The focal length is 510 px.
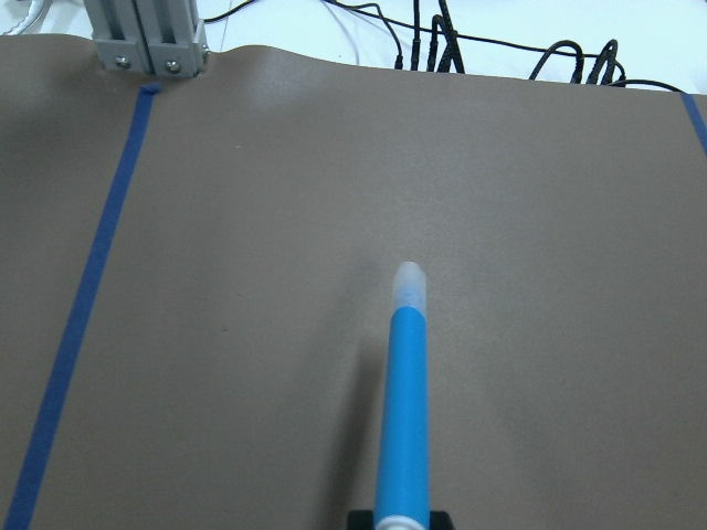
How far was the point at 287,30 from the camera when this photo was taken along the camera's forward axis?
0.560m

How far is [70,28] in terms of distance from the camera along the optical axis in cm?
53.1

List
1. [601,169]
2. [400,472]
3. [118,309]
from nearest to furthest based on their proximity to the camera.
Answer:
1. [400,472]
2. [118,309]
3. [601,169]

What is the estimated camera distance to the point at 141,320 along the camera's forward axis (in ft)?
0.861

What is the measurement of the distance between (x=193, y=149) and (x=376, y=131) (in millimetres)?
121

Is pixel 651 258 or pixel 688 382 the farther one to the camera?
pixel 651 258

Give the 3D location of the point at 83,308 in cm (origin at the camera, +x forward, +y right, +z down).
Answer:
(26.3, -13.9, 2.3)

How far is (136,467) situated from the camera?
227 mm

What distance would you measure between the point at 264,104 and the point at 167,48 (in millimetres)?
71

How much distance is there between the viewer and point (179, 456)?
0.231 metres

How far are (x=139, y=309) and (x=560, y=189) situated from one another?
0.269 m

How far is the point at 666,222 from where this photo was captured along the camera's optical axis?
1.090 ft

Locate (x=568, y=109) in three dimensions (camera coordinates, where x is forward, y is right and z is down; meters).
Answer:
(0.380, 0.160, -0.114)

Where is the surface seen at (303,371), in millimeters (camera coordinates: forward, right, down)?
(257, -25, 55)

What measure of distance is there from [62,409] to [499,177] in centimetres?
28.3

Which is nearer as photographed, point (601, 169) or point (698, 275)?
point (698, 275)

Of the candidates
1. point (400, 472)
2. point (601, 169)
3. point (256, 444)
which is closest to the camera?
point (400, 472)

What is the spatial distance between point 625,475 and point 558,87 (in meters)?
0.280

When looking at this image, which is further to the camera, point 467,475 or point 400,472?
point 467,475

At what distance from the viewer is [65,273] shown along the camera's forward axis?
0.272 m

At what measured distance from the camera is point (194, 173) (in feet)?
1.032

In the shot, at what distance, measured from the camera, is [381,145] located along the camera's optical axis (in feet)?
1.125

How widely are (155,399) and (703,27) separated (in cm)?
76.8
